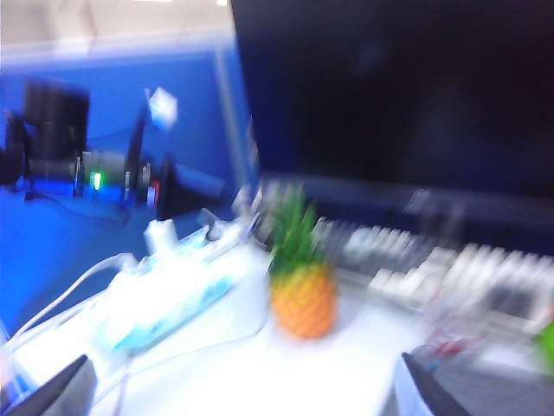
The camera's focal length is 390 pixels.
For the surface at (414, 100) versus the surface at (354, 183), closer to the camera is the surface at (414, 100).
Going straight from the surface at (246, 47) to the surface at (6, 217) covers 47.8 cm.
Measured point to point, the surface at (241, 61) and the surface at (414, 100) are 30.1 cm apart.
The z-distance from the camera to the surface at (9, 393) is 60.4 cm.
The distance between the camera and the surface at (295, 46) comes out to 58.7 cm.
